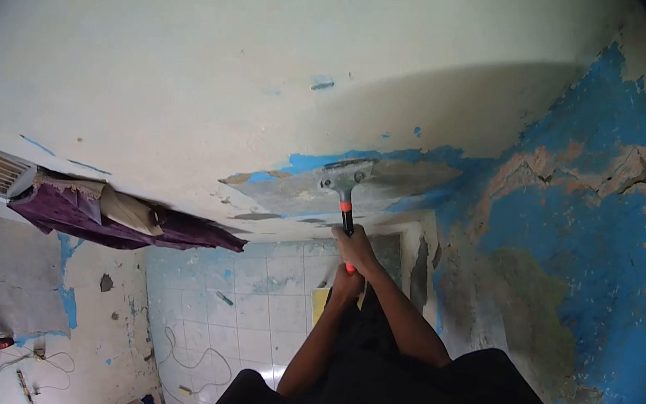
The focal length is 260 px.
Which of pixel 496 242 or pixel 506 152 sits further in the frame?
pixel 496 242

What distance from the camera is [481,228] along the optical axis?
1.660 ft

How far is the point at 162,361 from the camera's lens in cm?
186.8

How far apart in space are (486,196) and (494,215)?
5.3 cm

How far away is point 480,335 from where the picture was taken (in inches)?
18.04

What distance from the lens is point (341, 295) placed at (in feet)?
1.669

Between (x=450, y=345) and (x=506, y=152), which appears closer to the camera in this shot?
(x=506, y=152)

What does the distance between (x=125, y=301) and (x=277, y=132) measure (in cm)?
250.3

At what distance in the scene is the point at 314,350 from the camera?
0.445m

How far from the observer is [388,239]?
1868mm

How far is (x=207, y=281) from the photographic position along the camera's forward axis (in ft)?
6.503

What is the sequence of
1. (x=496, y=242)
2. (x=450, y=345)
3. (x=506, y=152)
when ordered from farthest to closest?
(x=450, y=345) → (x=496, y=242) → (x=506, y=152)

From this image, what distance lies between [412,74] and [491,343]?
0.539 meters

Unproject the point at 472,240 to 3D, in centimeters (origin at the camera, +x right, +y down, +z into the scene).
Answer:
(38.0, 9.2, 55.9)

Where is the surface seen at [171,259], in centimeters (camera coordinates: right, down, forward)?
(-147.1, 54.2, 212.1)

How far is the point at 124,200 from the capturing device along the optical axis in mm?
516

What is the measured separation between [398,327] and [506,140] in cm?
38.4

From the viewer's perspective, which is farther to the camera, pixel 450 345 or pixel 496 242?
pixel 450 345

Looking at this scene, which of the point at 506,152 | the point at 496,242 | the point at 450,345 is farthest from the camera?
the point at 450,345

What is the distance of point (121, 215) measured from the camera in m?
0.495

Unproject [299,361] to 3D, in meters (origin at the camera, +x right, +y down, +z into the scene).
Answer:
(-0.045, 0.313, 0.431)

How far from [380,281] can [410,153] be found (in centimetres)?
23.9

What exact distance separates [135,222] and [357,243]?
563mm
